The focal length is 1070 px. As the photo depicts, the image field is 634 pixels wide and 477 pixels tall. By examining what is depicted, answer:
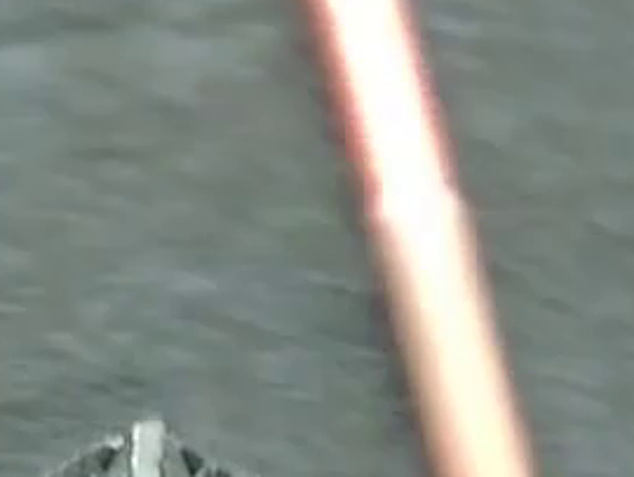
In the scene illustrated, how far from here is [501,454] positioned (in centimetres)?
13.8

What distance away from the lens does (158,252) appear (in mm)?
135

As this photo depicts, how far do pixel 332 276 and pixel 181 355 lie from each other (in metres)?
0.022

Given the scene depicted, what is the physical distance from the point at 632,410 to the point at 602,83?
1.78 inches

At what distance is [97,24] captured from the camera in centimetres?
13.1

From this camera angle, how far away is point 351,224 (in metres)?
0.139

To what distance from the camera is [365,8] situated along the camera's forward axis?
129mm

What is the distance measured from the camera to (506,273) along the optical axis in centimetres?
14.6

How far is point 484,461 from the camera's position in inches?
5.41

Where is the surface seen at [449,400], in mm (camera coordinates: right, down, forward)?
(17, 21, 136)

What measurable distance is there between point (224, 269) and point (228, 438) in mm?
23

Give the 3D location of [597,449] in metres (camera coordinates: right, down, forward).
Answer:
(0.039, 0.030, 0.151)

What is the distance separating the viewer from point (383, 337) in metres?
0.142

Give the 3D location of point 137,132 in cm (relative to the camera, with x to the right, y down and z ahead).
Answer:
(-2.2, -1.3, 13.3)

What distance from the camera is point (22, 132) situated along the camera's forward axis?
131mm

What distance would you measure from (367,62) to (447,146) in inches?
0.76

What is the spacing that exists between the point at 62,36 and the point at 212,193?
2.7cm

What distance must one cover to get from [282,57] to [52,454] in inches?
2.33
